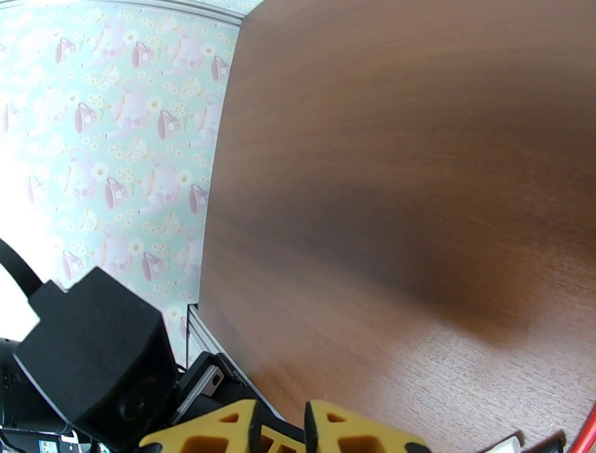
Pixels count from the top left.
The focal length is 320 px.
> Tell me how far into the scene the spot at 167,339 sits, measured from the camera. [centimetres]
8.1 cm from the camera.
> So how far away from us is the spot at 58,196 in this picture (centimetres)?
The camera is 51.0 cm from the spot at 58,196.
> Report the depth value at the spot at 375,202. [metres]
0.273 m from the camera.
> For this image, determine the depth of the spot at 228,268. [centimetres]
Approximately 54.0 cm.
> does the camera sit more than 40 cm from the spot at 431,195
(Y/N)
N
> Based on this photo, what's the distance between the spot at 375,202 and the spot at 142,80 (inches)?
Just about 22.6 in.
